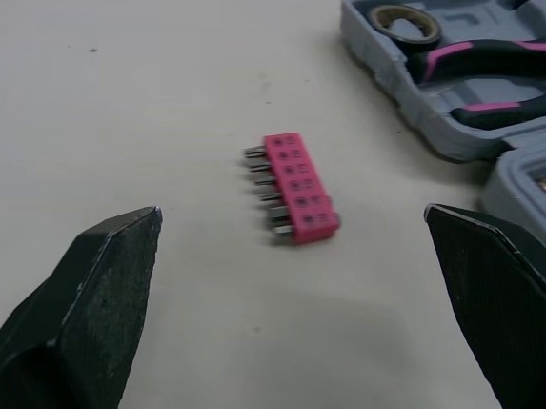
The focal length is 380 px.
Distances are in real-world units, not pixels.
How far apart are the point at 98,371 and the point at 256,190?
3.84 inches

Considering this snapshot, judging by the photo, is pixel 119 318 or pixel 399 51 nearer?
pixel 119 318

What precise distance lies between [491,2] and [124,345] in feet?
0.922

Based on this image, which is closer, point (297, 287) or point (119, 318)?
point (119, 318)

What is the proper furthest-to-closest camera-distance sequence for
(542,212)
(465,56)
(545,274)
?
1. (465,56)
2. (542,212)
3. (545,274)

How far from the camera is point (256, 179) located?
154 millimetres

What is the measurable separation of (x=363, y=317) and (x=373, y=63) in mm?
137

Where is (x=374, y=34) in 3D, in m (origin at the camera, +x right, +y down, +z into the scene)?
(0.052, -0.087, 0.189)

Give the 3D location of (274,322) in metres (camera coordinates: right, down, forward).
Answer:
(0.001, 0.038, 0.120)

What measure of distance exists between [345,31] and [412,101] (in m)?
0.069

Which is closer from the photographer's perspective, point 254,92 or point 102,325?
point 102,325

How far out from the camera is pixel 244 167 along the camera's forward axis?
6.26 inches

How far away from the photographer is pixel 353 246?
0.136 metres

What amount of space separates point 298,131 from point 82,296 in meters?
0.130

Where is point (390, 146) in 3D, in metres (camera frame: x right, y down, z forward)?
(0.053, -0.026, 0.168)

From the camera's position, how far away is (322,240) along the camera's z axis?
138mm

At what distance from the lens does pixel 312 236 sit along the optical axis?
0.138m

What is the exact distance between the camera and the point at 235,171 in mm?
158

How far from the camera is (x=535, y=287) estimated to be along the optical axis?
0.060 m

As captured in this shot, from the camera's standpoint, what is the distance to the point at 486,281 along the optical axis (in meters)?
0.072

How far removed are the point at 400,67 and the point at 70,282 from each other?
0.551 ft

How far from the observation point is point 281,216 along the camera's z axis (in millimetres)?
142

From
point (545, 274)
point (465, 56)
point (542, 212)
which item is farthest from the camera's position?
point (465, 56)
